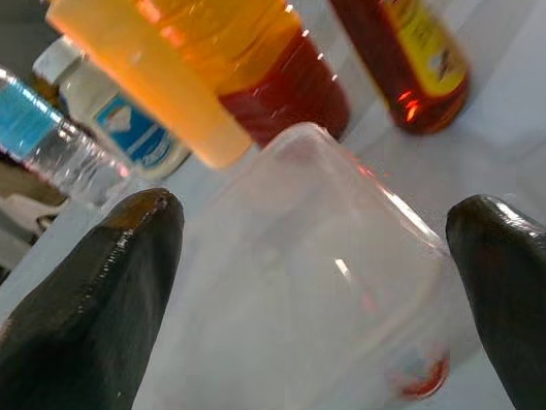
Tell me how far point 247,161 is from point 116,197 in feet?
0.704

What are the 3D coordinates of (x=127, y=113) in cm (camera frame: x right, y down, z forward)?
(-12.4, -7.8, 35.4)

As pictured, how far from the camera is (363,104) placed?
0.245 m

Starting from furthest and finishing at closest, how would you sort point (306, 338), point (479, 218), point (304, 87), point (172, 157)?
point (172, 157) > point (304, 87) > point (306, 338) > point (479, 218)

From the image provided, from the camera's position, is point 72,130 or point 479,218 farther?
point 72,130

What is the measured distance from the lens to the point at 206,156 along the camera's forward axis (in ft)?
1.024

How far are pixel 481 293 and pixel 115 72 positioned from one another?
25.8 cm

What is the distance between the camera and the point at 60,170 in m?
0.430

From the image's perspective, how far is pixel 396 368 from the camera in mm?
140

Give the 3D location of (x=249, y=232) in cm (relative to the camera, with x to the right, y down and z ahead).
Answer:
(-1.4, 1.6, 24.1)

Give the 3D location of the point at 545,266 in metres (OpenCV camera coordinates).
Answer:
(0.044, 0.010, 0.065)

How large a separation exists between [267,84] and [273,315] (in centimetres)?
11.3

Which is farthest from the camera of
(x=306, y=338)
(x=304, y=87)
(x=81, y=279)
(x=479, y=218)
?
(x=304, y=87)

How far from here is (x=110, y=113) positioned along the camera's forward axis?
351 millimetres

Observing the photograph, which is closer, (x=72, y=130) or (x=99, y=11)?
(x=99, y=11)

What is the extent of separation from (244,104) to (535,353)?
184mm

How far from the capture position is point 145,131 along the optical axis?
36.2 cm

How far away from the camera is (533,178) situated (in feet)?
0.497

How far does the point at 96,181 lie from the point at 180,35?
0.284 m

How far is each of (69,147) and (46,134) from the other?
0.023m

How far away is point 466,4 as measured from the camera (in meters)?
0.240

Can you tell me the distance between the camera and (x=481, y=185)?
0.539 ft

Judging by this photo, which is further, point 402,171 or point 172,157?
point 172,157
